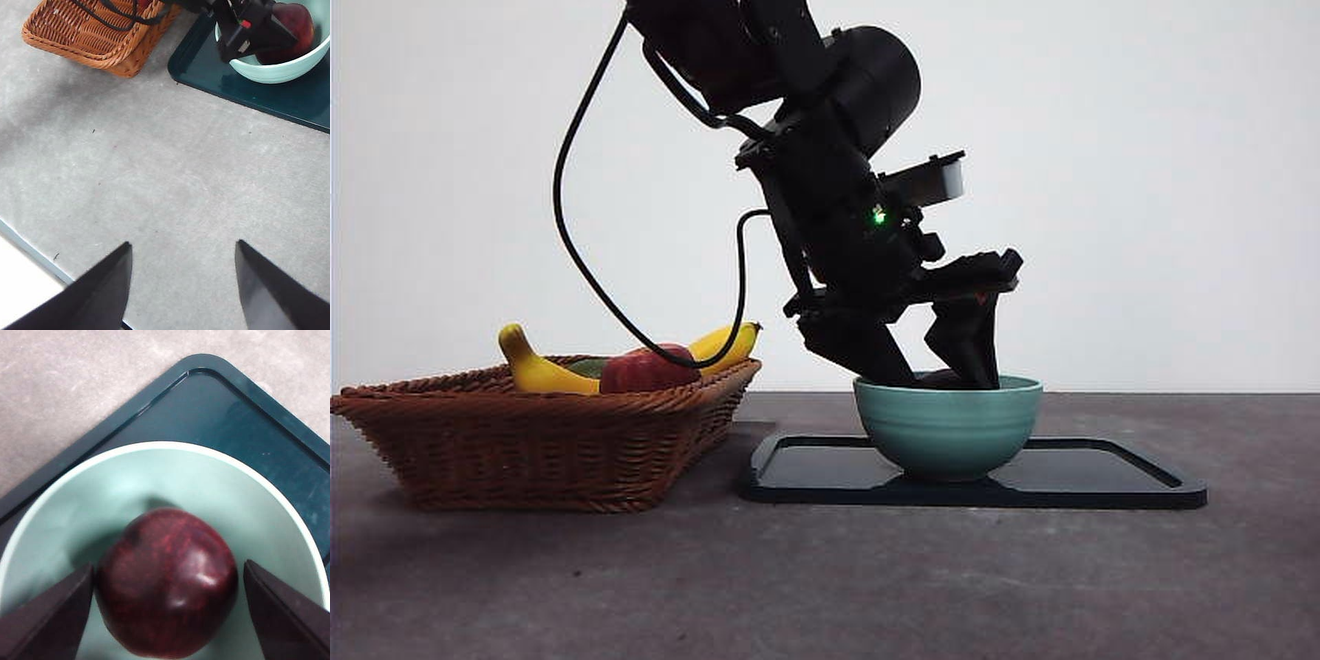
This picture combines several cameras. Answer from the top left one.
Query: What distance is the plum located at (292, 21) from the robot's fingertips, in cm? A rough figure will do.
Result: The plum located at (292, 21) is 28 centimeters away.
